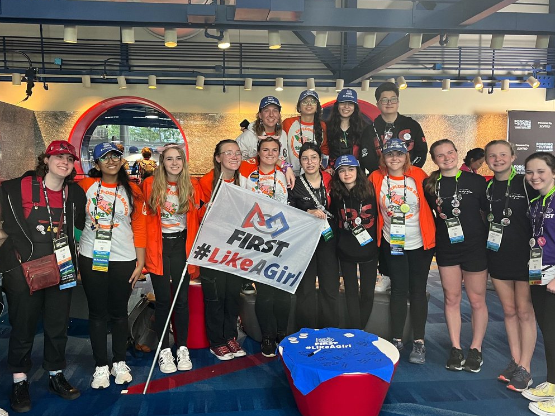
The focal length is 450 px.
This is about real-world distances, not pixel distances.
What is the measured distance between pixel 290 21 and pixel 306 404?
3604 millimetres

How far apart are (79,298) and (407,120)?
3403 mm

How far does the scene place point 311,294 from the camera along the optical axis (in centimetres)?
355

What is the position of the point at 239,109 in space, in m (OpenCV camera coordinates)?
(-0.79, -2.04, 9.10)

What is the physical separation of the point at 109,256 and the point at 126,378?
895 millimetres

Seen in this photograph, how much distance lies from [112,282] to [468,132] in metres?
8.82

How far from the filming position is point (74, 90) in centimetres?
867

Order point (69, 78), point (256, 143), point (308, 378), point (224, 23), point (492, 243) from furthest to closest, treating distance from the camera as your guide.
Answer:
point (69, 78)
point (224, 23)
point (256, 143)
point (492, 243)
point (308, 378)

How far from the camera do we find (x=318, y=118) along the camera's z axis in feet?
12.6

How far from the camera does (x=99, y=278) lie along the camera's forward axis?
291 cm

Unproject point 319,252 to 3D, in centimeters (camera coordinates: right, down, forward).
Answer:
(32, 34, 343)

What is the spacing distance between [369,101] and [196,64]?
11.9 feet

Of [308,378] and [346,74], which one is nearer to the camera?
[308,378]

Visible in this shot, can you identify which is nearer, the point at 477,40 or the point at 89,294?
the point at 89,294

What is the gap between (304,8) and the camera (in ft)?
15.0

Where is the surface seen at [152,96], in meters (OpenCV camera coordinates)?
(-2.53, -2.26, 8.90)

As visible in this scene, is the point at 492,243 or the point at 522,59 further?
the point at 522,59

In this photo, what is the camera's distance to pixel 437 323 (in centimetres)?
441

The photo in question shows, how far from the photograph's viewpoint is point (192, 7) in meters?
4.25

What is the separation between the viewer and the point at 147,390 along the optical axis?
3.02 meters

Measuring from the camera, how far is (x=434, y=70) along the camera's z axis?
29.6ft

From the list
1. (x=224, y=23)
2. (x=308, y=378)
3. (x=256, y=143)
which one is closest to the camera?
(x=308, y=378)

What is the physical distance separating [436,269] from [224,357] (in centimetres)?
440
